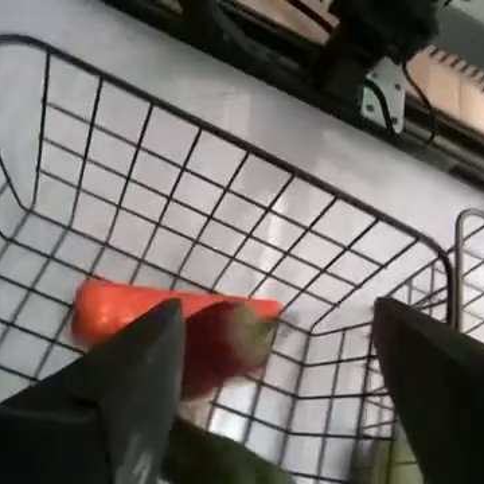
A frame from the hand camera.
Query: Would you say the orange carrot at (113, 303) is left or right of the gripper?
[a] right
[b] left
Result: b
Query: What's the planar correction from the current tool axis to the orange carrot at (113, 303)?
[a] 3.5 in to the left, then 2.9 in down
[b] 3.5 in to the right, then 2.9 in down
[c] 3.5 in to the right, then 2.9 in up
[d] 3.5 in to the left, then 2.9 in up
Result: a
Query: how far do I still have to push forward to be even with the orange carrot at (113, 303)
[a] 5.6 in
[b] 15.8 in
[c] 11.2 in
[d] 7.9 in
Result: a
